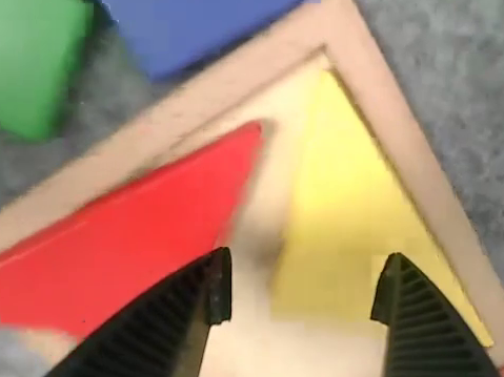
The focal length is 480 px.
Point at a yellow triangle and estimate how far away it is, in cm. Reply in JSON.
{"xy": [353, 216], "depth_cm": 13.6}
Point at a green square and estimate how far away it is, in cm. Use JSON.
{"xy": [2, 33], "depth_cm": 11.7}
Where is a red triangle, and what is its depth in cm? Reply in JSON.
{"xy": [67, 277], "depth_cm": 13.5}
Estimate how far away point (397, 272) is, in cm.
11.6
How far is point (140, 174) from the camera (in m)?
0.13
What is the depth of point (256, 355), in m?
0.16
